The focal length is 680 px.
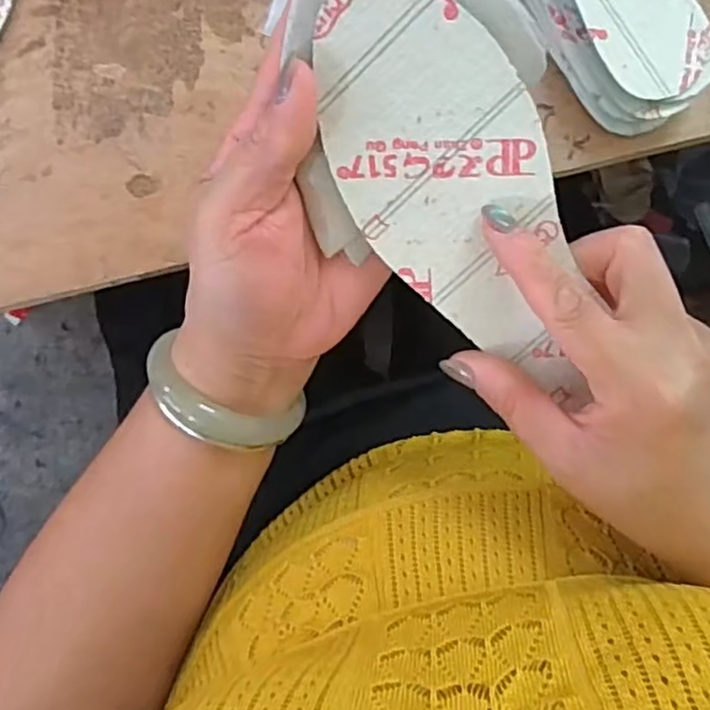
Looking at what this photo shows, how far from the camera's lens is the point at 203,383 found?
0.283 meters

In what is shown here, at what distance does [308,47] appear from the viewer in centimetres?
20.9

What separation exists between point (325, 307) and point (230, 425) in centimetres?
6.7

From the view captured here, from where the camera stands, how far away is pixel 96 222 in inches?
13.74

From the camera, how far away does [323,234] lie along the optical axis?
25.0 centimetres

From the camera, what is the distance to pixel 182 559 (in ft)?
1.047

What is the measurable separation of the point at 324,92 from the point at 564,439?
0.153 metres

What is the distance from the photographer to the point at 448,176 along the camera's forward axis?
23.5 cm

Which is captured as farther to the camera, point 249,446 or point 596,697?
point 249,446

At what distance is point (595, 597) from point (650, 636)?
29 millimetres

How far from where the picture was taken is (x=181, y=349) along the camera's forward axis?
280 millimetres

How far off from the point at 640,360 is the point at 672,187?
0.924 metres

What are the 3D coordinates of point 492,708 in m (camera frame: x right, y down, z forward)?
(0.045, 0.109, 0.224)

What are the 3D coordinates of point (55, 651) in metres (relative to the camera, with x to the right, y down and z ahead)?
(-0.120, 0.118, 0.306)

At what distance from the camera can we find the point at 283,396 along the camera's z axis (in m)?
0.294

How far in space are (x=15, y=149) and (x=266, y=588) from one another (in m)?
0.253

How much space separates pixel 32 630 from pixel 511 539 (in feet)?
0.669

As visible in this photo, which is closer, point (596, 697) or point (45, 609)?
point (596, 697)

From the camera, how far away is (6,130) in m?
0.357

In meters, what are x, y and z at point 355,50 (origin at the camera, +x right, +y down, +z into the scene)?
(0.001, -0.100, 0.210)
